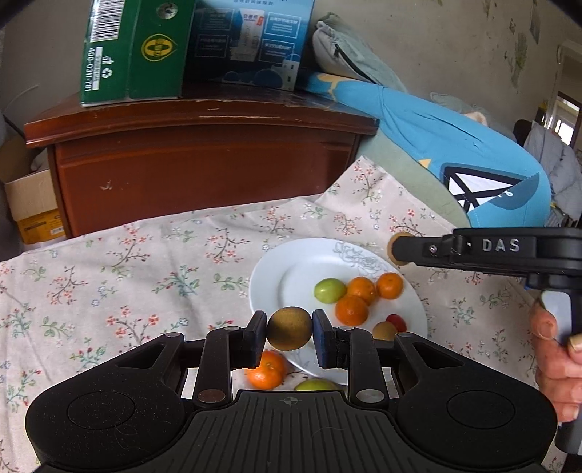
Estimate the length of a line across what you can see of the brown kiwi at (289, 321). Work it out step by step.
Actual size ~ 2.4 cm
Edges: (289, 306), (289, 350)
Apparent size = 350 - 306 = 44 px
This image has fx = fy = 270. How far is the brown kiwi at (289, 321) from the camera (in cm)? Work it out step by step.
Distance from the camera = focal length * actual size / apparent size = 270 * 2.4 / 44 = 14.7 cm
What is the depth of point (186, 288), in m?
0.271
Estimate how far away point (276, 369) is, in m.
0.200
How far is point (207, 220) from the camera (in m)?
0.346
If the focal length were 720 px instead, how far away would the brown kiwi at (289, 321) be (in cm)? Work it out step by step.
Distance from the camera = focal length * actual size / apparent size = 720 * 2.4 / 44 = 39.3 cm
